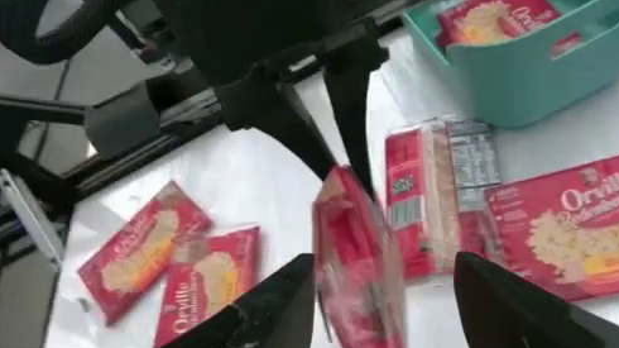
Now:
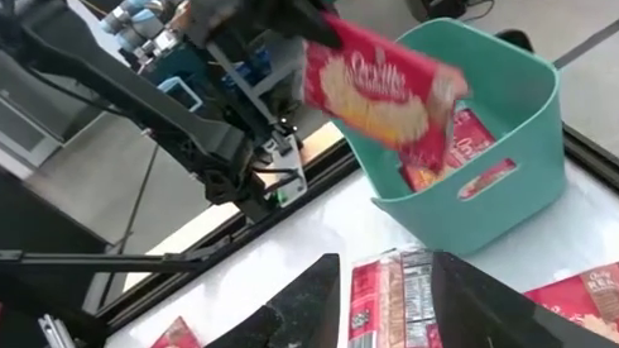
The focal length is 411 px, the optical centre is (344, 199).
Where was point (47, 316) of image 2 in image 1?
[4, 172]
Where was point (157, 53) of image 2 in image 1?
out of view
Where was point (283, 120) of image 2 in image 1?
hidden
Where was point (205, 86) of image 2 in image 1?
out of view
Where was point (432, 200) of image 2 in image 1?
[525, 51]
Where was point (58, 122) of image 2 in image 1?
out of view
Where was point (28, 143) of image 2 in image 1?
out of view
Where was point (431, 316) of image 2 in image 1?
[484, 184]
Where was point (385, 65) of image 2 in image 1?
out of view
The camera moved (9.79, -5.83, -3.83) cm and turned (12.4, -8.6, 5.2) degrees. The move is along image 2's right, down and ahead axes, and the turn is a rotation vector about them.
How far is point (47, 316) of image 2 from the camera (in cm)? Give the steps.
Match in image 1: (4, 172)
Lens distortion: small
With the camera's turn undone = (4, 172) rotated by (-12.4, 8.6, -5.2) degrees = (96, 286)
Disparity in x = 96 − 47 = 49 px
Pixels from centre = 96 − 344 = -248 px
Depth = (focal length × move right − pixels from centre × move ahead) ÷ disparity = (411 × 9.79 − (-248) × (-3.83)) ÷ 49 = (4023.69 − 949.84) ÷ 49 = 3073.85 ÷ 49 = 62.7 cm
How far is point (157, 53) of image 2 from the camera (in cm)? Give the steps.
Match in image 1: out of view, so can't triangulate
Depth ≈ 232.0 cm
